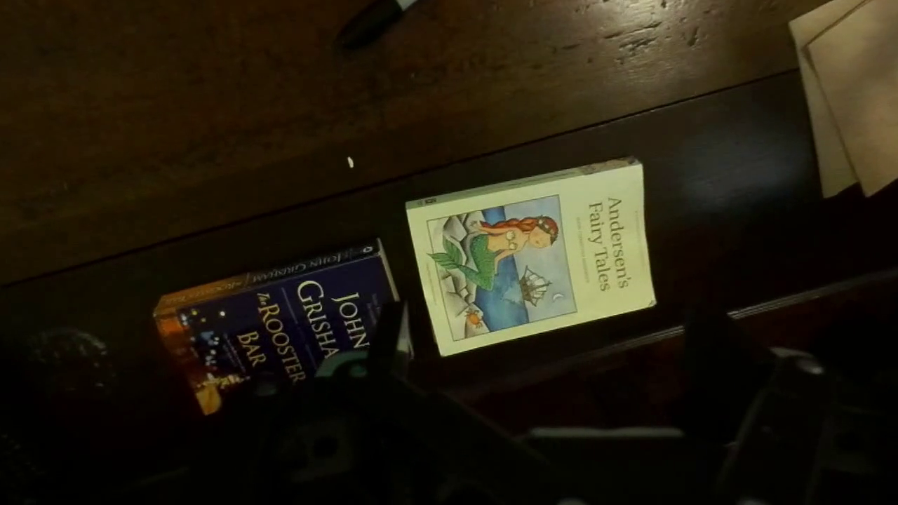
(1) If the white book at (526,259) were moved slightly leftward in the frame, would it get farther from the blue book at (280,301) in the image?
[1] yes
[2] no
Solution: 2
(2) Reading the image from right to left, which do you come to first, the white book at (526,259) or the blue book at (280,301)?
[1] the white book
[2] the blue book
Solution: 1
